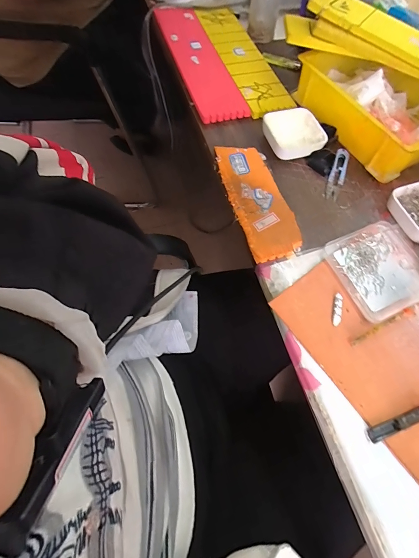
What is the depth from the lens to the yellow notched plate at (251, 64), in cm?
57.7
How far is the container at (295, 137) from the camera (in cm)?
46.9
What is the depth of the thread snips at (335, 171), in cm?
44.9
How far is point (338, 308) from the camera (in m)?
0.338
